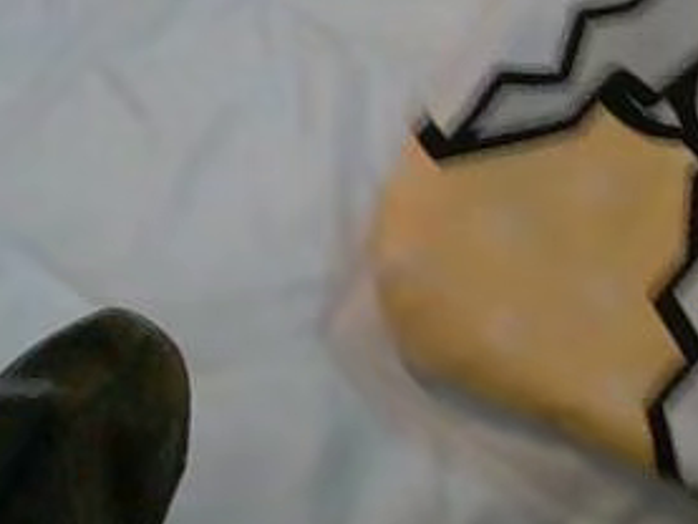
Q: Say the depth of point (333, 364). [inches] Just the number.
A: 10.8
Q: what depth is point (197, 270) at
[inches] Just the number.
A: 11.2
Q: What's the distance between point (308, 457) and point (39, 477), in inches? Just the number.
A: 8.0
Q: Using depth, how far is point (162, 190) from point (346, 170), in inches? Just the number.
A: 2.1
